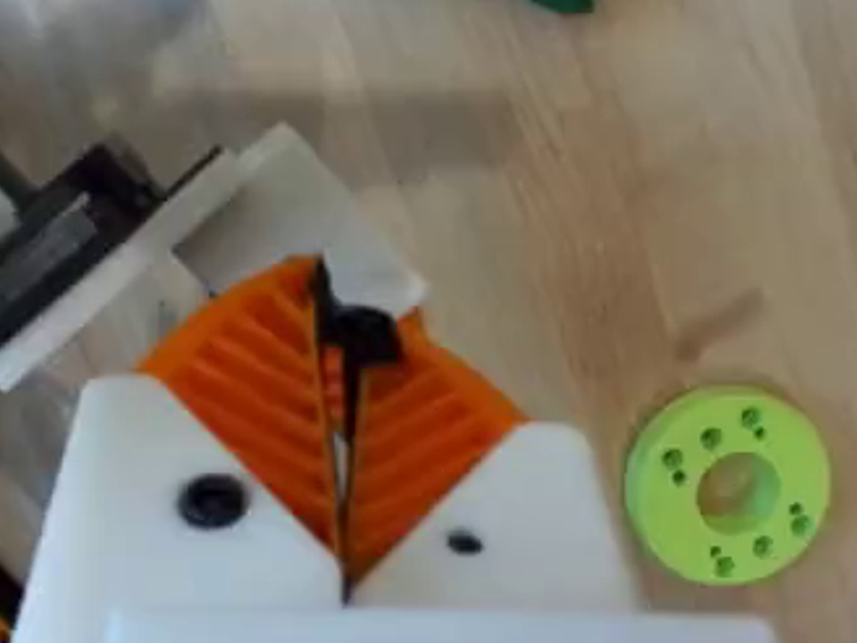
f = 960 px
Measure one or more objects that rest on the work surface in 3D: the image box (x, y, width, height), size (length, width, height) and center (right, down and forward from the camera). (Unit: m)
lime green plastic ring: [624, 387, 207, 198], [0.090, 0.086, 0.020], [0.127, 0.069, 0.444] m

